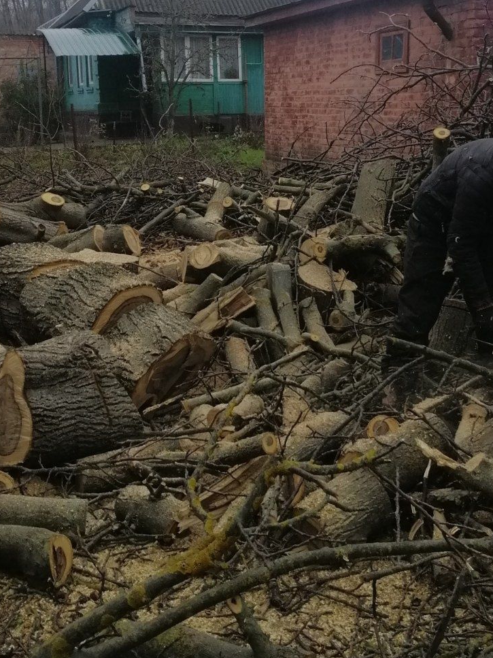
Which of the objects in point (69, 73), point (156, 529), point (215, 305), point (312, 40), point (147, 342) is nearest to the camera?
point (156, 529)

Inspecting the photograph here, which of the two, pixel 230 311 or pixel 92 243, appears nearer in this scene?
pixel 230 311

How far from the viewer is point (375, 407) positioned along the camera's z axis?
176 inches

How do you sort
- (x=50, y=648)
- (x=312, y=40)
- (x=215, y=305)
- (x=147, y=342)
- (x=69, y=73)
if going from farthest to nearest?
(x=69, y=73)
(x=312, y=40)
(x=215, y=305)
(x=147, y=342)
(x=50, y=648)

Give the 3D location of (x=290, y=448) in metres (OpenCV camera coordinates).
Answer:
(0.22, 0.57, 4.07)

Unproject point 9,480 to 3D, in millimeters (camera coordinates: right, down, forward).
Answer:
(-1094, 692, 4003)

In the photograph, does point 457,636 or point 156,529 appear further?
point 156,529

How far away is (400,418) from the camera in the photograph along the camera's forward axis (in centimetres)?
415

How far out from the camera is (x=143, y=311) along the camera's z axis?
201 inches

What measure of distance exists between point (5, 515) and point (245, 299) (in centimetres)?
257

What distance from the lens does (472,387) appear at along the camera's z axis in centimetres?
421

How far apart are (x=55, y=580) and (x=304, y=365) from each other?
212 centimetres

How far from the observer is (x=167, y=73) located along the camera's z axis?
68.3 feet

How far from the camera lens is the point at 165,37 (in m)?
21.1

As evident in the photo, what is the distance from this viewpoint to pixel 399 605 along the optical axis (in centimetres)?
322

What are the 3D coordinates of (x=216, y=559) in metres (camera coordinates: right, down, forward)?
(-0.08, 0.62, 2.33)

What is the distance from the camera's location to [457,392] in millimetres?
3856

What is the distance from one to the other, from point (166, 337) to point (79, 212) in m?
3.88

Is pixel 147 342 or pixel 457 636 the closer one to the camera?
pixel 457 636

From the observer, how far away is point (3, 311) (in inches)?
225

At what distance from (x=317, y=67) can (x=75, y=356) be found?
10.3 m

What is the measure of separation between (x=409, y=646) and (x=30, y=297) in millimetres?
3409

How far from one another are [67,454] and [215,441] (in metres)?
1.20
